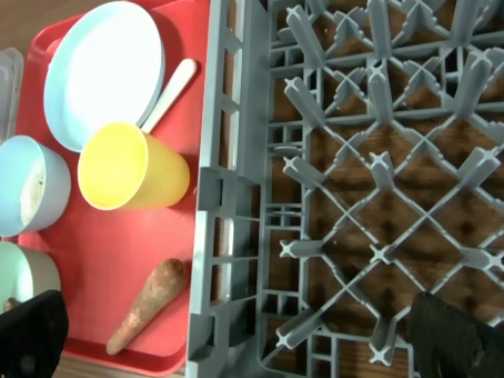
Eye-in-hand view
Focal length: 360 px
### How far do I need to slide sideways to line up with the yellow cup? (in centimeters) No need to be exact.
7 to the left

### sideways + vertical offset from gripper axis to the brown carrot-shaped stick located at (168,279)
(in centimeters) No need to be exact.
6 to the left / 15 down

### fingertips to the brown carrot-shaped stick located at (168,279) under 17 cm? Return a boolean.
false

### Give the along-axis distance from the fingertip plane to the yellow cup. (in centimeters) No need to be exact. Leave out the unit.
20

